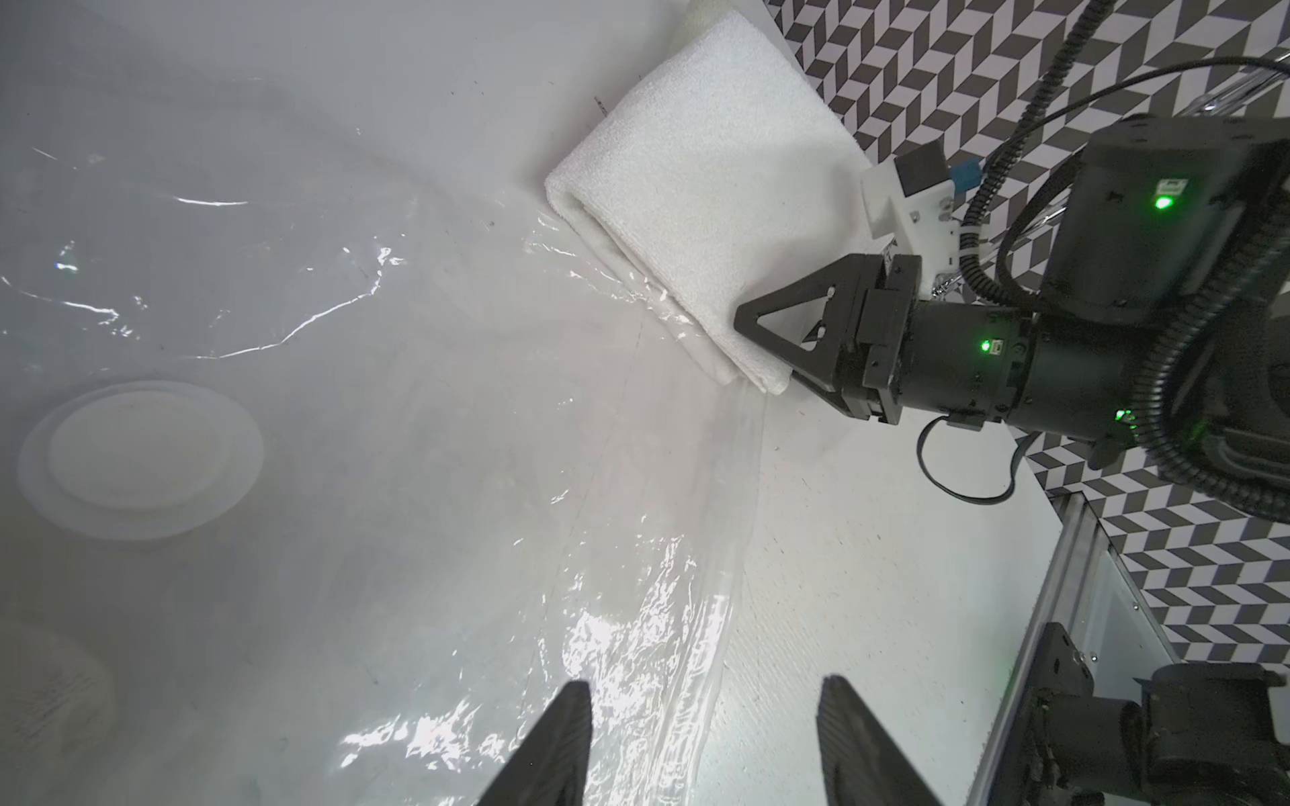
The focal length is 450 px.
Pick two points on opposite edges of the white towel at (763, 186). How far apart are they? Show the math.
Physical size: about 19.7 cm
Edges: (645, 299), (836, 117)
Apparent size = sqrt((836 - 645)^2 + (299 - 117)^2) = 264 px
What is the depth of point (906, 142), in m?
0.506
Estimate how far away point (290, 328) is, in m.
0.196
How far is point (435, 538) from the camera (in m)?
0.201
